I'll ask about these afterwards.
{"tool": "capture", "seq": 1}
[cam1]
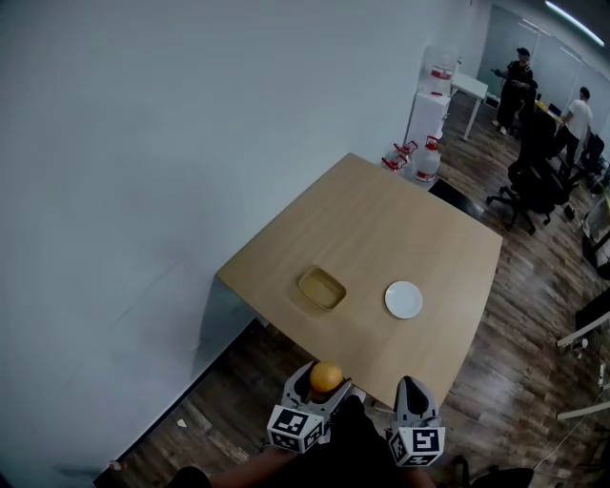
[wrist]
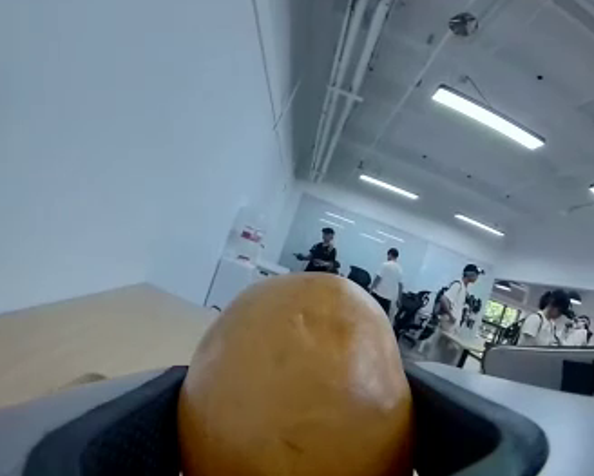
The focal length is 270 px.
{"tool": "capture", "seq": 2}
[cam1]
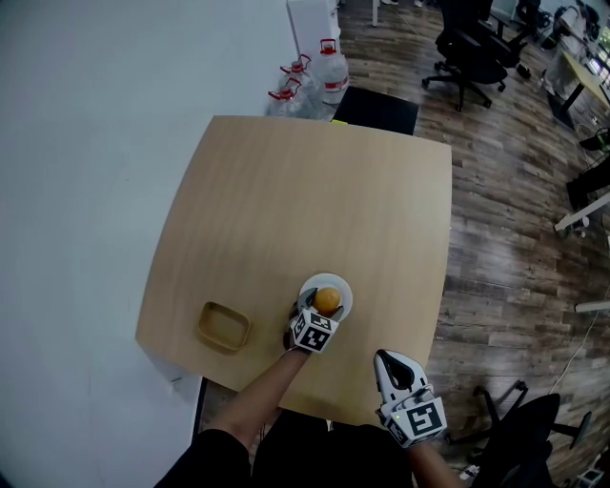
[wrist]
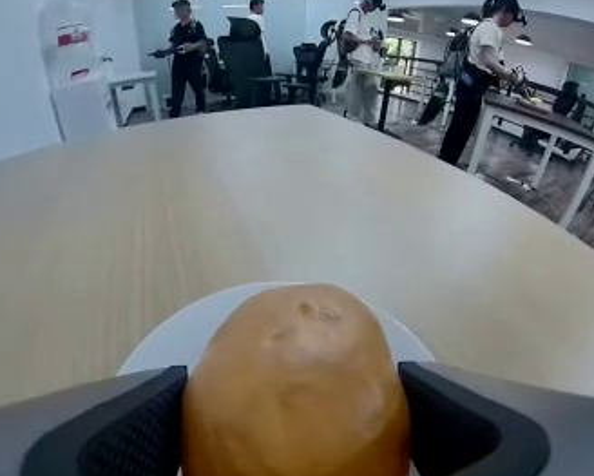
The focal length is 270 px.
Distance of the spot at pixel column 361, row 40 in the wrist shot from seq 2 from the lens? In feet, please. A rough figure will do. Roughly 8 feet from the viewpoint.
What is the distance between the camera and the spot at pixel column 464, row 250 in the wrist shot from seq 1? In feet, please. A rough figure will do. Its depth is about 16 feet.
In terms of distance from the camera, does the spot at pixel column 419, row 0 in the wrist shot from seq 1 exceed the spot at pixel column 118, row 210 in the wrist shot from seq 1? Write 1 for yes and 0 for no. 1
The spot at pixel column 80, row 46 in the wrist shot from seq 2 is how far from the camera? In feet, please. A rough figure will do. Its depth is about 3 feet.
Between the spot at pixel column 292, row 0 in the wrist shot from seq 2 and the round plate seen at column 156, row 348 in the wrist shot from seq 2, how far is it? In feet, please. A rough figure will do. It's about 17 feet.
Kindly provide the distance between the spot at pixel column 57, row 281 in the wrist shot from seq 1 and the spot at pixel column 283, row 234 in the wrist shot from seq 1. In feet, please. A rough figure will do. Estimated: 14 feet.
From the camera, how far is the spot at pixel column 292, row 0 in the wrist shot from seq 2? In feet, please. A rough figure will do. It's 11 feet away.
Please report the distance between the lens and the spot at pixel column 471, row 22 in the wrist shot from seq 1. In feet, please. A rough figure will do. Maybe 4 feet.
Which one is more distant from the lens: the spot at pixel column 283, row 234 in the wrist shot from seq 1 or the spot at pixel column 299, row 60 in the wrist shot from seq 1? The spot at pixel column 283, row 234 in the wrist shot from seq 1, by depth.
